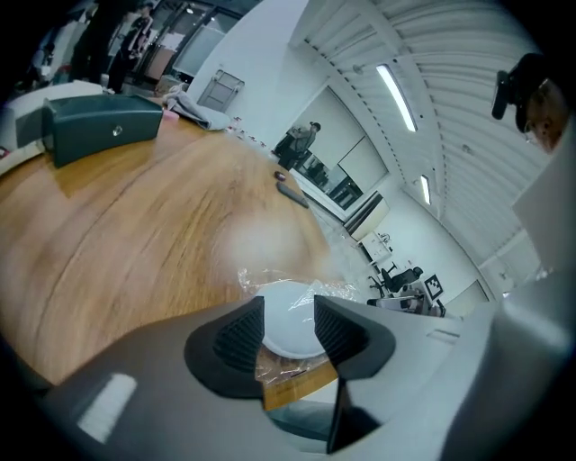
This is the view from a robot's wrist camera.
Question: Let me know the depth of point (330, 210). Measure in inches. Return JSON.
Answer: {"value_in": 188.1}

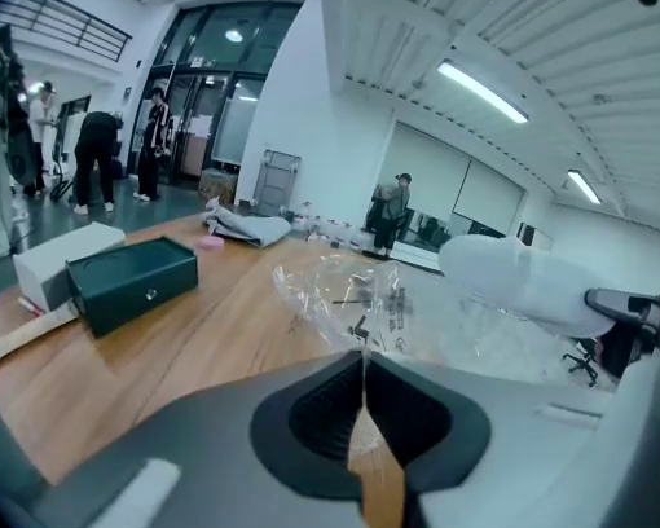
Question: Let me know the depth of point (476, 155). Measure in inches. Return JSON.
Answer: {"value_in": 112.9}

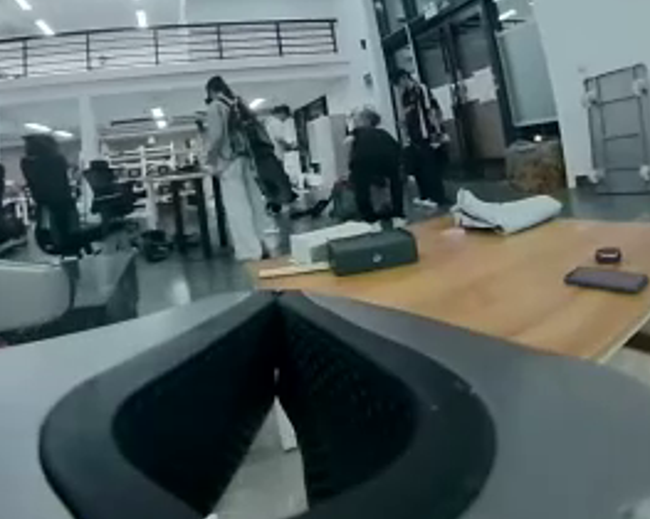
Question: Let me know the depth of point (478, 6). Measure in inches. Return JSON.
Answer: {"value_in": 161.4}

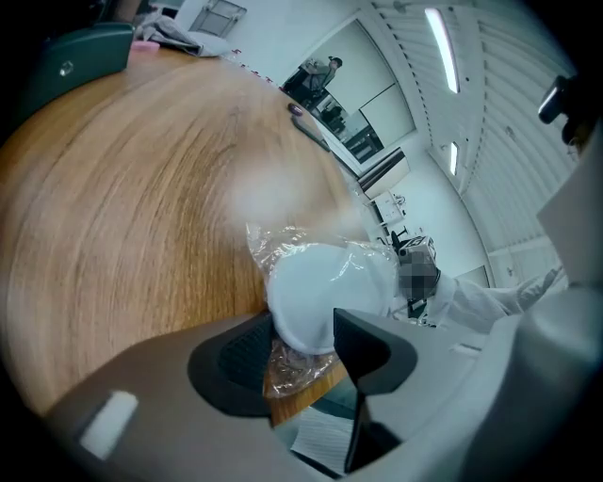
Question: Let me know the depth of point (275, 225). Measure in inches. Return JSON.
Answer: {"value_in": 5.7}

